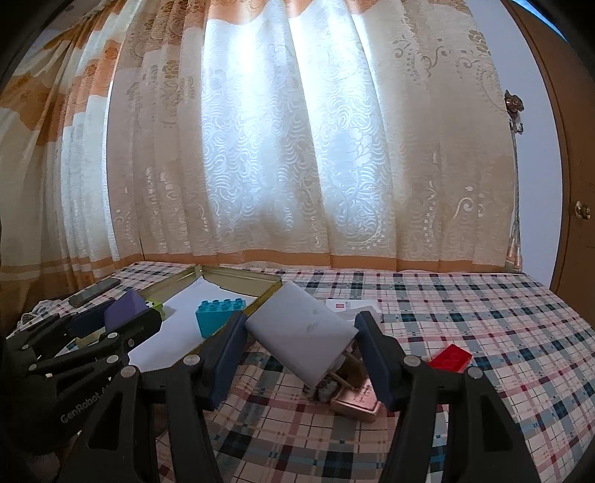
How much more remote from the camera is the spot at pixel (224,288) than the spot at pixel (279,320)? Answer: The gap is 30.9 cm.
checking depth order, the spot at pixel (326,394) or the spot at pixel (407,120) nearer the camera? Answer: It looks like the spot at pixel (326,394) is nearer.
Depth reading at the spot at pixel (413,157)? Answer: Maybe 39.0 cm.
